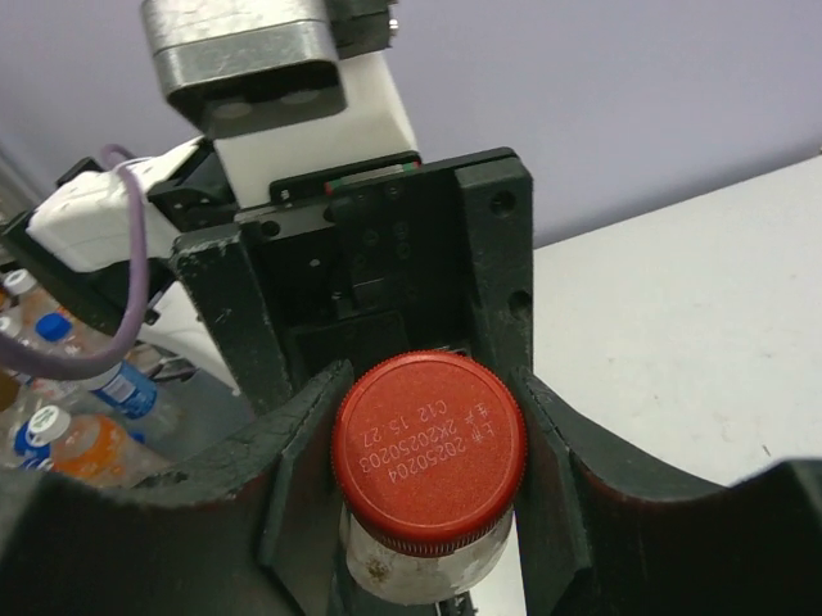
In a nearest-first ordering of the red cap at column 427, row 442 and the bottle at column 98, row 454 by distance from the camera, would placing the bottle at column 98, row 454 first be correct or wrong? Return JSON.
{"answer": "wrong"}
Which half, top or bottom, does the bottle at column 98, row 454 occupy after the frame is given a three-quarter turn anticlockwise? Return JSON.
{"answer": "top"}
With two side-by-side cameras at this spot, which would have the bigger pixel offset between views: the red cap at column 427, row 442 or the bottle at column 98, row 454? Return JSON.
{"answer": "the red cap"}
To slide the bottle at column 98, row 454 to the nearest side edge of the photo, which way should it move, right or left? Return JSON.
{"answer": "left"}
